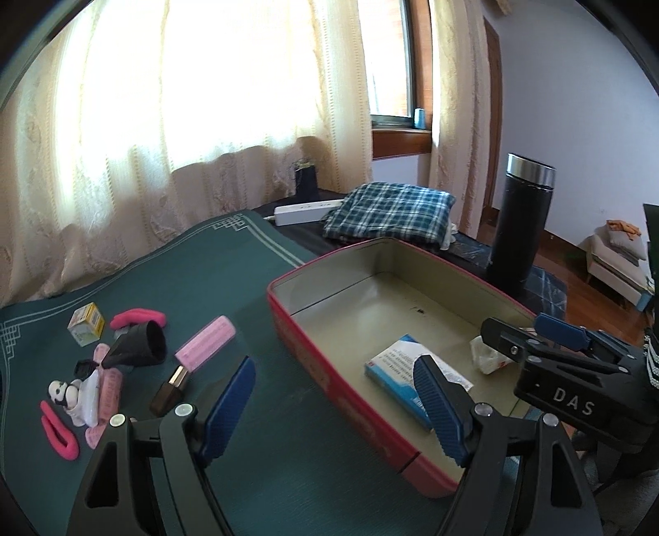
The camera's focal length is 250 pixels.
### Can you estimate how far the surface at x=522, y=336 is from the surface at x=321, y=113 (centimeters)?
67.6 centimeters

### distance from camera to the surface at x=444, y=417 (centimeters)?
7.4 centimeters

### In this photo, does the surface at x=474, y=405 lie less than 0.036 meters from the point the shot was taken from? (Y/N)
N

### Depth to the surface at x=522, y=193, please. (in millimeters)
223 millimeters

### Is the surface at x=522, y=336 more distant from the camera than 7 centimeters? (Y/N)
Y

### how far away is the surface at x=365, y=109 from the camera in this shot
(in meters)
0.508 meters

